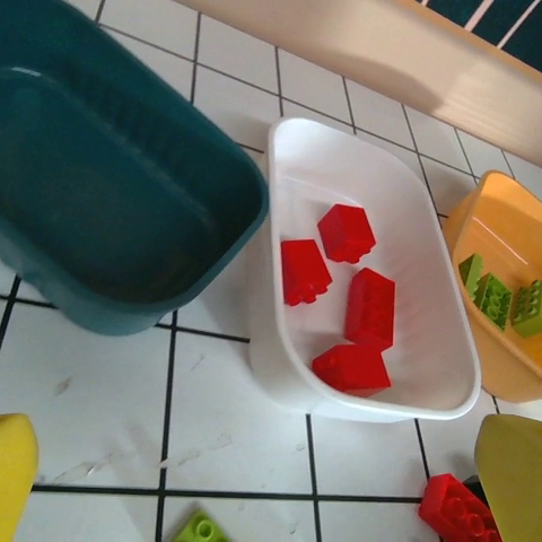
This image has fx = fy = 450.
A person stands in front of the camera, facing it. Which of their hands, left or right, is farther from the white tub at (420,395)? right
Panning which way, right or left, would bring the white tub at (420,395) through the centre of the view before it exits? right
